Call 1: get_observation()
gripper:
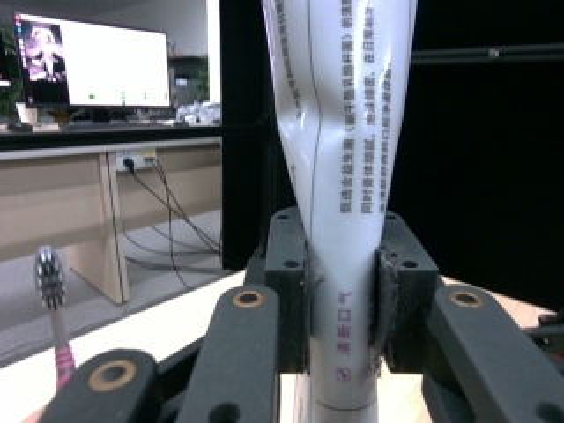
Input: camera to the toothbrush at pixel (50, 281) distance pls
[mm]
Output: 187
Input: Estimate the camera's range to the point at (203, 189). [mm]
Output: 1808
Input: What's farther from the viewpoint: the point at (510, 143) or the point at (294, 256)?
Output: point at (510, 143)
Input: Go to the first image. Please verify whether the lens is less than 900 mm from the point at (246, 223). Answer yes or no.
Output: no
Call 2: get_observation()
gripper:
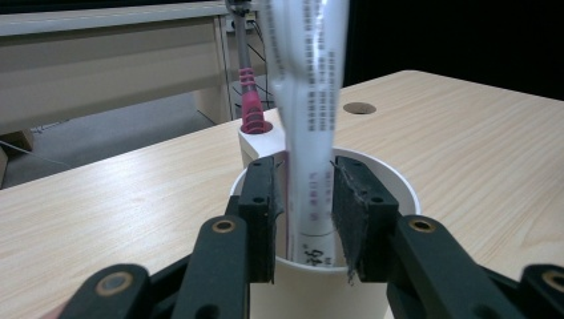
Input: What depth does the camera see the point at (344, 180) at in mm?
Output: 89
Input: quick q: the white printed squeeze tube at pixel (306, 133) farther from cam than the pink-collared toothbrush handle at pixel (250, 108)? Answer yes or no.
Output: no
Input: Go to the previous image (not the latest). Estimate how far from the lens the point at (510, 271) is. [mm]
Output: 1038
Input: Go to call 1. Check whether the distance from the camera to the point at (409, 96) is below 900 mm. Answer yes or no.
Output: no
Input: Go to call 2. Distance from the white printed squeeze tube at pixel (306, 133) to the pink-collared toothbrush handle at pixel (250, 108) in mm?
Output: 73
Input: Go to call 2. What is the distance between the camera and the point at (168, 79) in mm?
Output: 1409
